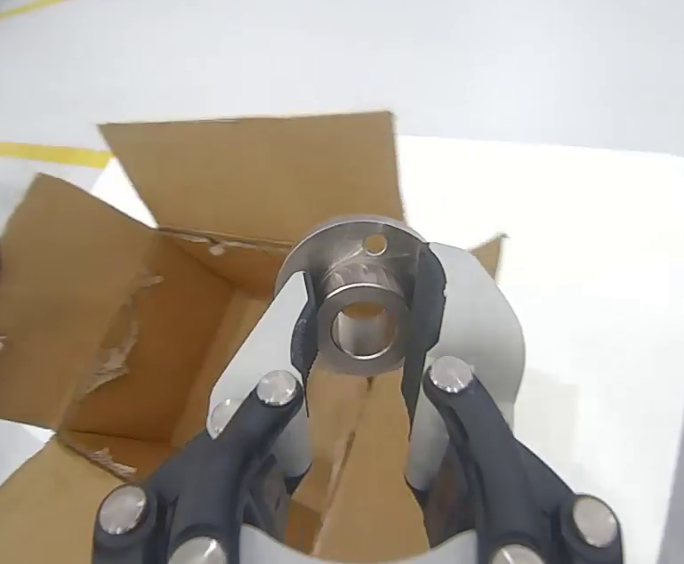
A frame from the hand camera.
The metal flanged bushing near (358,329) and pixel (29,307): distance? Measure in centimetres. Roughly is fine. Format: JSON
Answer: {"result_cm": 39}
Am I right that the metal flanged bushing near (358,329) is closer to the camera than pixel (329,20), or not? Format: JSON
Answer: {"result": true}
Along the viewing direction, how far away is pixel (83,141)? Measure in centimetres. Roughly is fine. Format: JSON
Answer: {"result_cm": 216}
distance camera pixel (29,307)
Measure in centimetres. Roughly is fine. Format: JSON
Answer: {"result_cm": 40}
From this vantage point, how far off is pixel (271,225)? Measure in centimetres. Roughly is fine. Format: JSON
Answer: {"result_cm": 38}
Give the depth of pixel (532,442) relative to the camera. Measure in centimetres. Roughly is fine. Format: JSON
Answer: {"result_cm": 39}
